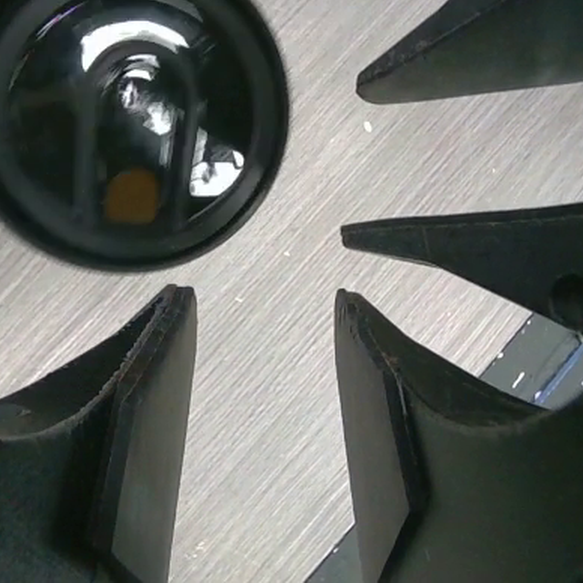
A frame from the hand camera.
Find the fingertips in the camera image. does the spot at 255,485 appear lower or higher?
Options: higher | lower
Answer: lower
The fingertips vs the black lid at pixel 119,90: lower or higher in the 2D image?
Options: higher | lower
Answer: lower
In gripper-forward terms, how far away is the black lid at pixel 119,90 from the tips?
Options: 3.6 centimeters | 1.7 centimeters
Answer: 3.6 centimeters
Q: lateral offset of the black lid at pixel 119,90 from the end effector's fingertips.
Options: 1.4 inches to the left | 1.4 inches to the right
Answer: 1.4 inches to the left
